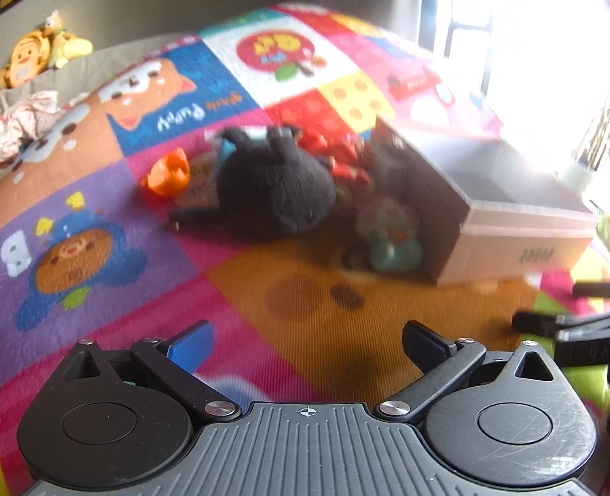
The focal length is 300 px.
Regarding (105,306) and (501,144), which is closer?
(105,306)

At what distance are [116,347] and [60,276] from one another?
0.102 meters

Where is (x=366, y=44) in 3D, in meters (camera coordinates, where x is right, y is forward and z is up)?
(0.116, 0.458, 0.386)

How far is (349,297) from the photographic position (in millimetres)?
190

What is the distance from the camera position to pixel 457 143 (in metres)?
0.343

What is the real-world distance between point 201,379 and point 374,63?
52.7 cm

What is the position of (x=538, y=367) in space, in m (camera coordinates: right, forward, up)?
(0.078, 0.070, -0.040)

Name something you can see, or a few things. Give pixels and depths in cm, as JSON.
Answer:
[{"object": "black plush toy", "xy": [272, 191], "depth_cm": 18.7}]

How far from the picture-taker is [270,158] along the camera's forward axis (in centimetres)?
18.5

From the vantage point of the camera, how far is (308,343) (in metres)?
0.162

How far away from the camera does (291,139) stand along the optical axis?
0.185m

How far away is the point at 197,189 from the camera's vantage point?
0.928 feet

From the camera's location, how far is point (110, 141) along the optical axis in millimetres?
277

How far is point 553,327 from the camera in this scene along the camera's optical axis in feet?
0.415

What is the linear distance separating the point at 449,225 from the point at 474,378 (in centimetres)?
11.9

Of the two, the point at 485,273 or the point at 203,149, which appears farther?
the point at 203,149

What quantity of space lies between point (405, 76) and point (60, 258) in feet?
1.871

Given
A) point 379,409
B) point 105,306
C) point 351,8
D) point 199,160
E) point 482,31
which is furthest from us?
point 482,31
